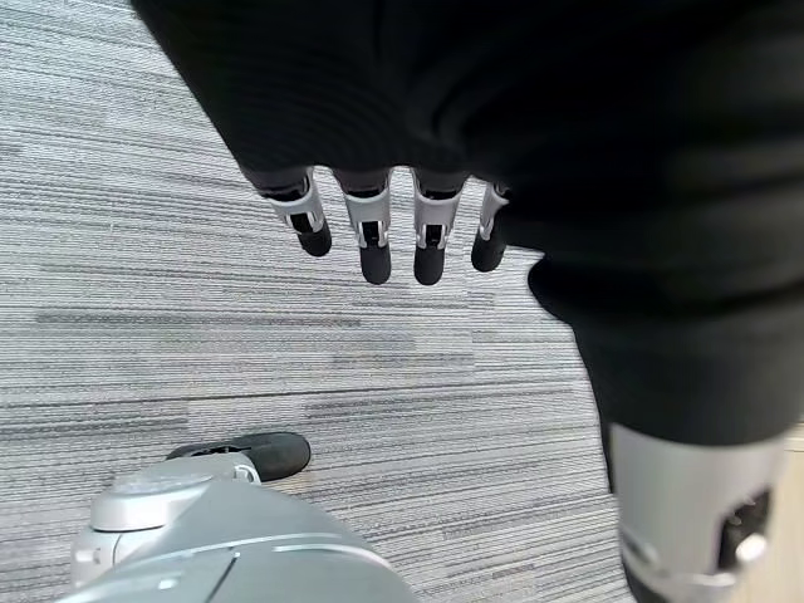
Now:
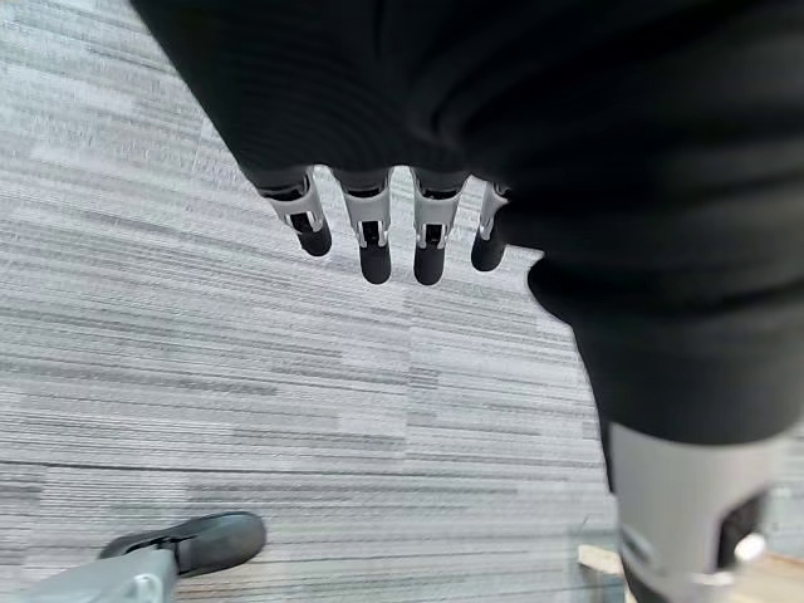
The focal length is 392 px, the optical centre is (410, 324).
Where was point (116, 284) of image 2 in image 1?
[214, 233]
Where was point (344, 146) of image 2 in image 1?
on the gripper
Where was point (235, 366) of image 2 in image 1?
[331, 297]
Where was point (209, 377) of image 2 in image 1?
[311, 309]
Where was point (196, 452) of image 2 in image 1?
[314, 374]
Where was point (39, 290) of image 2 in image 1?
[149, 244]
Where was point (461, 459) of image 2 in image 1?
[533, 361]
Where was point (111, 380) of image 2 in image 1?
[229, 319]
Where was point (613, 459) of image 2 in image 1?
on the gripper
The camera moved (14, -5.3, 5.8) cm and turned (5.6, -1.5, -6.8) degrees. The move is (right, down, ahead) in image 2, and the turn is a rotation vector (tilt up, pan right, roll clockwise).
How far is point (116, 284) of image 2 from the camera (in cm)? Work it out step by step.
Same point in image 1: (214, 233)
Lens distortion: small
Corrected for the turn = (214, 233) rotated by (-5.6, 1.5, 6.8) degrees = (240, 252)
Shift in x = 240 - 116 = 124 px
Pixels from centre = 240 - 410 = -170 px
Depth = (focal length × move right - pixels from centre × move ahead) / shift = (392 × 14 - (-170) × 5.8) / 124 = (5488 - (-986)) / 124 = 6474 / 124 = 52.2 cm
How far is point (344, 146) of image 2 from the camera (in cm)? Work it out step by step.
Same point in image 1: it moves with the camera, so can't triangulate
Estimated depth ≈ 8.2 cm
